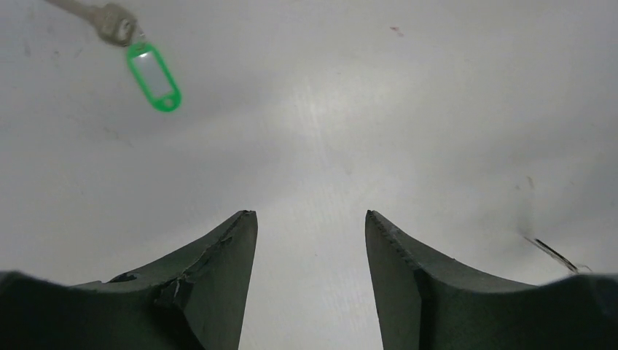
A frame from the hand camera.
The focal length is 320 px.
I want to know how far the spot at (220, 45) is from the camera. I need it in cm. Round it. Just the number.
23
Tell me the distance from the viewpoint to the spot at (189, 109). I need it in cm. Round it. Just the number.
23
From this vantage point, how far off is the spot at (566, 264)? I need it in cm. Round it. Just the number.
37
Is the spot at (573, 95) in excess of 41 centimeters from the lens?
nope
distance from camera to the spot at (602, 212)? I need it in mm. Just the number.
357
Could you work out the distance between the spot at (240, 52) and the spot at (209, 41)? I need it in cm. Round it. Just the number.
2
